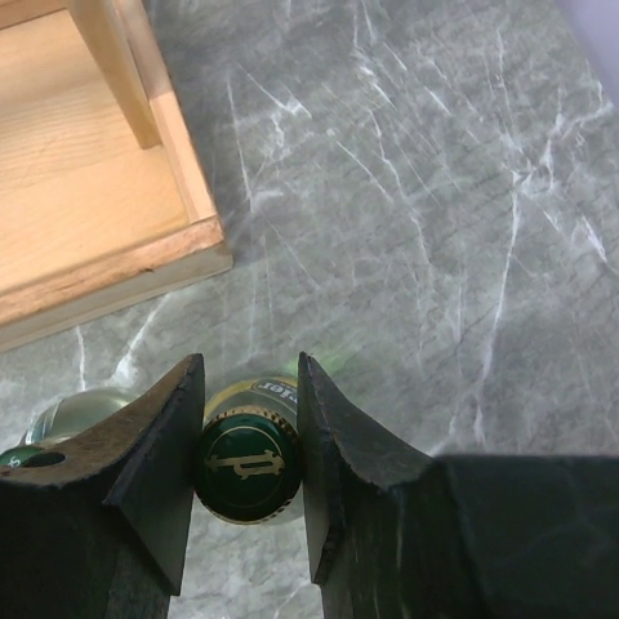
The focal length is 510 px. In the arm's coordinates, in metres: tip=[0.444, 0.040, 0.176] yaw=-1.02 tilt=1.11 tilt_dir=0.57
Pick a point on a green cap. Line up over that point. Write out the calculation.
Green cap: pixel (248, 458)
Spot straight below the gripper: (272, 398)
Error right in the picture ≈ 0.002 m
Error up in the picture ≈ -0.024 m
Picture right, in the arm's axes = (cos(yaw), sin(yaw)) = (cos(-1.02), sin(-1.02)) = (0.523, -0.852)
Picture up, in the arm's axes = (-sin(yaw), cos(yaw)) = (0.852, 0.523)
Move = error right × picture right + error up × picture up = 0.002 × (0.523, -0.852) + (-0.024) × (0.852, 0.523) = (-0.019, -0.014) m
New position = tip + move = (0.444, 0.040) + (-0.019, -0.014) = (0.425, 0.026) m
Length of the move = √((-0.019)² + (-0.014)²) = 0.024 m
Lined up before the move (within 0.02 m)? 0.024 ≥ 0.02, so no
